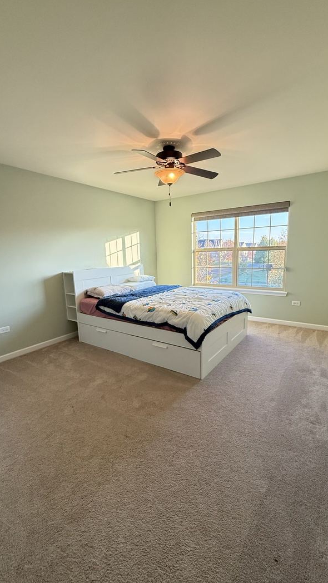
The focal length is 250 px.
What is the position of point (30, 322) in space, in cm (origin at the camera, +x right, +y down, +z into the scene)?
(-195, 46, 360)

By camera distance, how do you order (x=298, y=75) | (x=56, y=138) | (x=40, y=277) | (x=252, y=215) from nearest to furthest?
(x=298, y=75), (x=56, y=138), (x=40, y=277), (x=252, y=215)

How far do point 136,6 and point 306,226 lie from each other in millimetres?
3813

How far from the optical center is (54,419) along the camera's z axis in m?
2.12

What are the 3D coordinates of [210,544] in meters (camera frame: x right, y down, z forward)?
(0.23, 1.23, 1.18)

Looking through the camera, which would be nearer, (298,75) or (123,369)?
(298,75)

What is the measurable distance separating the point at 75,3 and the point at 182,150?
1.72m

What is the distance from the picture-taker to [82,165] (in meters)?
3.24

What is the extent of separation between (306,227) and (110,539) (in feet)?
14.8

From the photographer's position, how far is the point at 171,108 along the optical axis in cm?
200

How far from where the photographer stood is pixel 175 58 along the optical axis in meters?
1.52

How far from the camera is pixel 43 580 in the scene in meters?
1.06

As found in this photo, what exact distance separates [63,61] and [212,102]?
42.7 inches

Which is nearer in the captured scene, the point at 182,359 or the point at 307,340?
the point at 182,359

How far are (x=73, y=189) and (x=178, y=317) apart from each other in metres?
2.83

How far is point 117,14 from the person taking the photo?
1248mm

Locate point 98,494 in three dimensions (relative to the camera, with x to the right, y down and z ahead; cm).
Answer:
(-39, 120, 144)

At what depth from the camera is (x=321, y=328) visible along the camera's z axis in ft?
13.6

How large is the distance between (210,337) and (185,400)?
29.3 inches

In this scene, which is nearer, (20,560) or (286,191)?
(20,560)

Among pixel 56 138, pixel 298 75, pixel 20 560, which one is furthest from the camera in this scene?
pixel 56 138

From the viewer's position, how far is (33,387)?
2.64 meters

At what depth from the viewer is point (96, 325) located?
3648 millimetres
